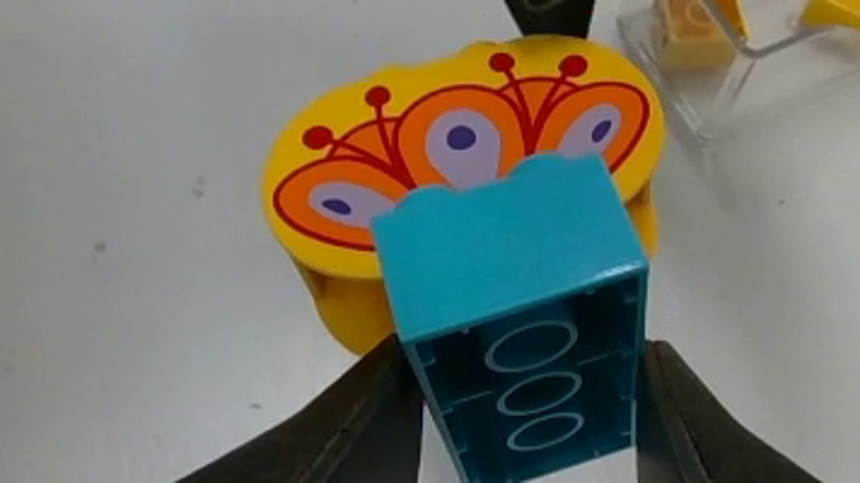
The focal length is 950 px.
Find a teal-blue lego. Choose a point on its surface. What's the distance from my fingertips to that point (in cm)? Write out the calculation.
Where the fingertips would meet: pixel (527, 361), depth ≈ 14.9 cm
Teal-blue lego: pixel (513, 276), depth ≈ 11.6 cm
Ahead = object depth - fingertip depth = 11.6 - 14.9 = -3.3 cm
Right of the fingertips ≈ 0.0 cm
Down from the fingertips ≈ -1.5 cm
Total distance = √(ahead² + right² + down²) = √((-3.3)² + 0.0² + (-1.5)²) = 3.6 cm
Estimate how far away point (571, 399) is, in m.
0.15
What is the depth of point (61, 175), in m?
0.35
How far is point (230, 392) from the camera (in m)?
0.32
